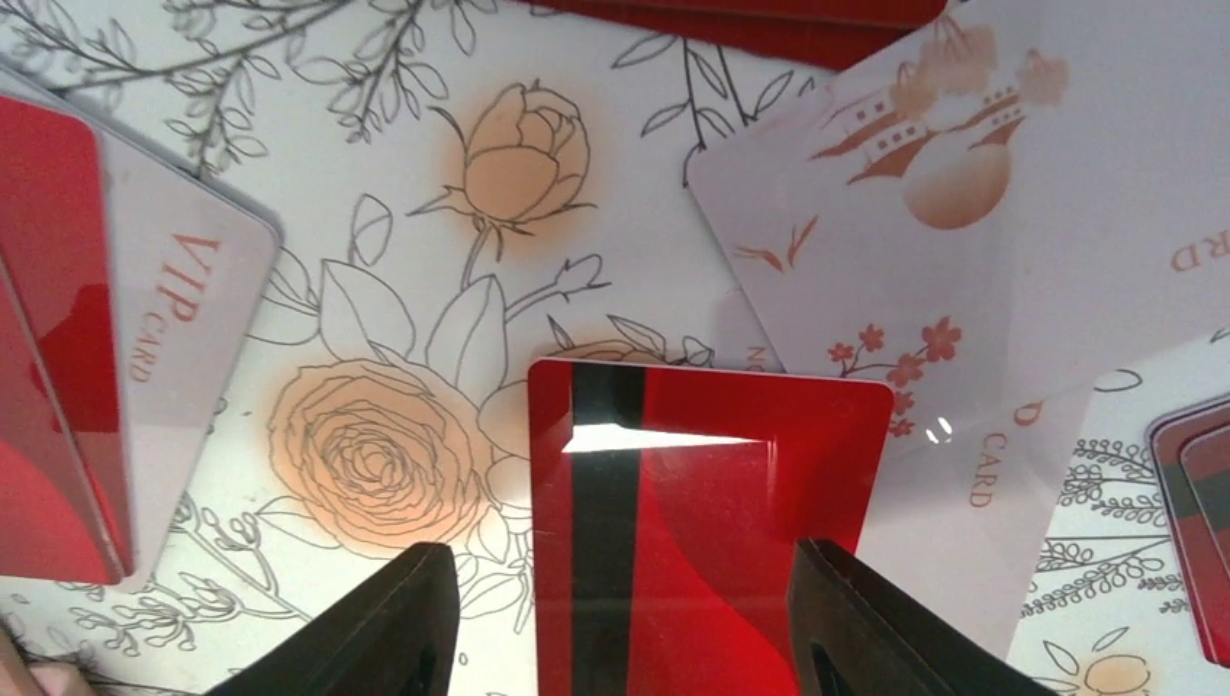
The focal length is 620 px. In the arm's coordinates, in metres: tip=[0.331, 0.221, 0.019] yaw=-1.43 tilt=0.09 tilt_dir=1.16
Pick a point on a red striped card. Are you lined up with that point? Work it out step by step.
Red striped card: pixel (711, 493)
Spot straight below the gripper: (635, 530)
Offset right in the picture ≈ 0.012 m
Offset up in the picture ≈ 0.007 m
Picture right, in the arm's axes = (cos(yaw), sin(yaw)) = (cos(-1.43), sin(-1.43)) = (0.140, -0.990)
Picture up, in the arm's axes = (-sin(yaw), cos(yaw)) = (0.990, 0.140)
Move = offset right * picture right + offset up * picture up = 0.012 * (0.140, -0.990) + 0.007 * (0.990, 0.140) = (0.009, -0.011) m
Target = tip + move = (0.331, 0.221) + (0.009, -0.011) = (0.340, 0.210) m
Distance to move = sqrt(0.009^2 + (-0.011)^2) = 0.014 m
Lined up (within 0.02 m)? 0.014 < 0.02, so yes
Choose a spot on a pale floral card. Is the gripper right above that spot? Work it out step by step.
Pale floral card: pixel (988, 189)
Spot straight below the gripper: (635, 530)
Offset right in the picture ≈ 0.045 m
Offset up in the picture ≈ 0.055 m
Picture right, in the arm's axes = (cos(yaw), sin(yaw)) = (cos(-1.43), sin(-1.43)) = (0.140, -0.990)
Picture up, in the arm's axes = (-sin(yaw), cos(yaw)) = (0.990, 0.140)
Move = offset right * picture right + offset up * picture up = 0.045 * (0.140, -0.990) + 0.055 * (0.990, 0.140) = (0.061, -0.037) m
Target = tip + move = (0.331, 0.221) + (0.061, -0.037) = (0.392, 0.184) m
Distance to move = sqrt(0.061^2 + (-0.037)^2) = 0.071 m
Lined up (within 0.02 m)? 0.071 >= 0.02, so no
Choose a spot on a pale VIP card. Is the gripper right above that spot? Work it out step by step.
Pale VIP card: pixel (174, 319)
Spot straight below the gripper: (635, 530)
Offset right in the picture ≈ -0.070 m
Offset up in the picture ≈ 0.037 m
Picture right, in the arm's axes = (cos(yaw), sin(yaw)) = (cos(-1.43), sin(-1.43)) = (0.140, -0.990)
Picture up, in the arm's axes = (-sin(yaw), cos(yaw)) = (0.990, 0.140)
Move = offset right * picture right + offset up * picture up = -0.070 * (0.140, -0.990) + 0.037 * (0.990, 0.140) = (0.027, 0.074) m
Target = tip + move = (0.331, 0.221) + (0.027, 0.074) = (0.358, 0.295) m
Distance to move = sqrt(0.027^2 + 0.074^2) = 0.079 m
Lined up (within 0.02 m)? 0.079 >= 0.02, so no
